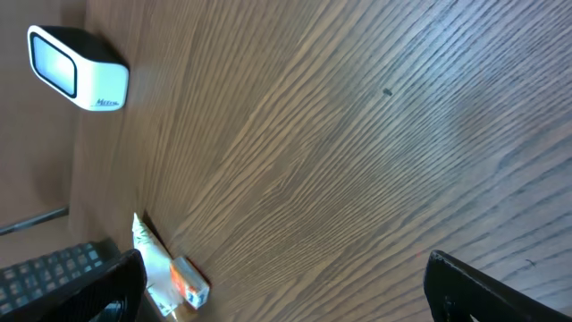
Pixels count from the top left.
Question: Suppose a detector swapped the horizontal pixel positions of the white barcode scanner at [74, 63] and the white Pantene tube at [164, 293], with x growing rightward. Would the x-value it gives the white Pantene tube at [164, 293] be too small or too large?
Answer: too small

Question: Suppose a fan blew on the white barcode scanner at [74, 63] from the side that faces away from the centre of the picture. Which way would it get pushed, right or left?
Answer: right

Question: Which image direction, right or left, takes a centred tool away from the white Pantene tube at [164, 293]?
Answer: right

